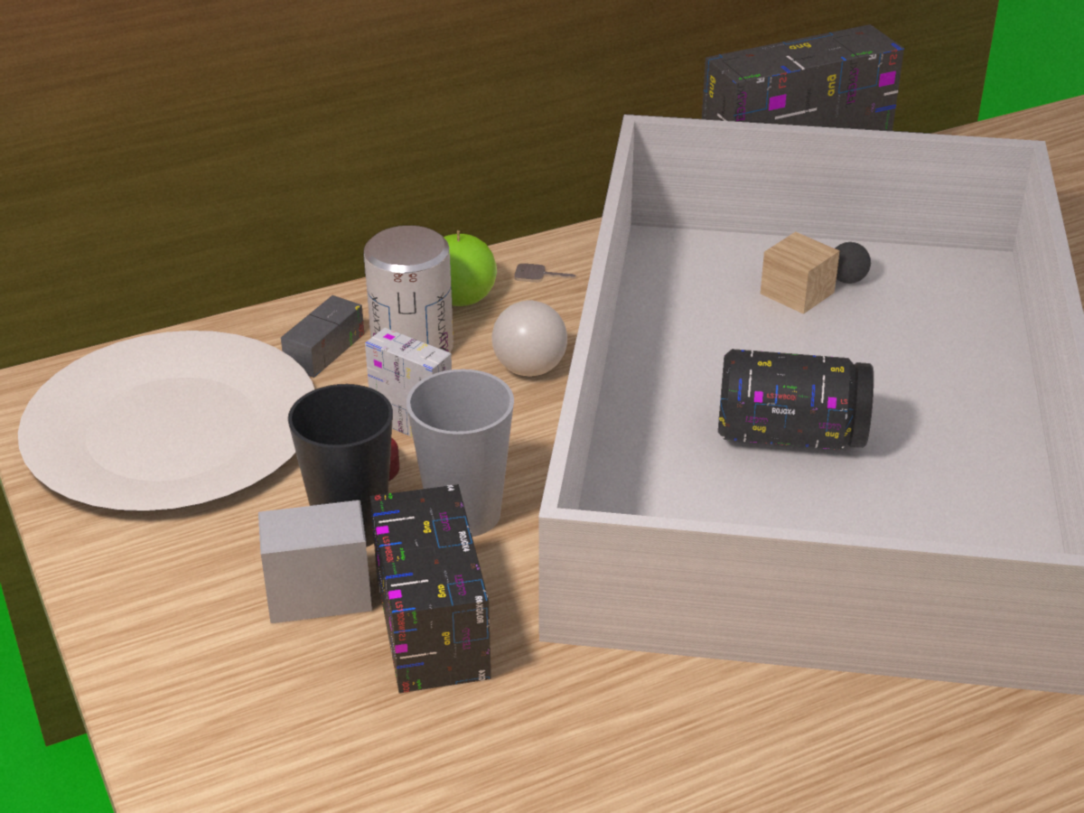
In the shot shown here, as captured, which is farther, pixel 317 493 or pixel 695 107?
pixel 695 107

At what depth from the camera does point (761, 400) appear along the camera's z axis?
132.2 cm

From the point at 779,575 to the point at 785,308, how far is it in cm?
46.5

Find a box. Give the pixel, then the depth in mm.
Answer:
(324,334), 1446 mm

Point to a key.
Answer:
(536, 273)

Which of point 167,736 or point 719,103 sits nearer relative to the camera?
point 167,736

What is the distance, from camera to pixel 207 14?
1687 millimetres

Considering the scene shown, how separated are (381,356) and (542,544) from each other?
0.288 metres

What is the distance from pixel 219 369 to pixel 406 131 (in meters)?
0.524

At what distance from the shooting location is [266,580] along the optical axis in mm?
1180

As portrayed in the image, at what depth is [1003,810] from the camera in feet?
3.508

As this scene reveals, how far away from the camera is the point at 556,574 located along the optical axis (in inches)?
45.29

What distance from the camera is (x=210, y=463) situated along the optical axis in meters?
1.350

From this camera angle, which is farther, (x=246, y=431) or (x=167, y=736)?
(x=246, y=431)

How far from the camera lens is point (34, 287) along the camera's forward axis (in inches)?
69.75

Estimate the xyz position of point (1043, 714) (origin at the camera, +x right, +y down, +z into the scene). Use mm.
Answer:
(348, 214, 1135)

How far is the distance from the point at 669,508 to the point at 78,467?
483 millimetres

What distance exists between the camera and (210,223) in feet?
5.985

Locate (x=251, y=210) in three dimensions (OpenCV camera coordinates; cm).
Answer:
(-32.6, -22.0, 183.8)
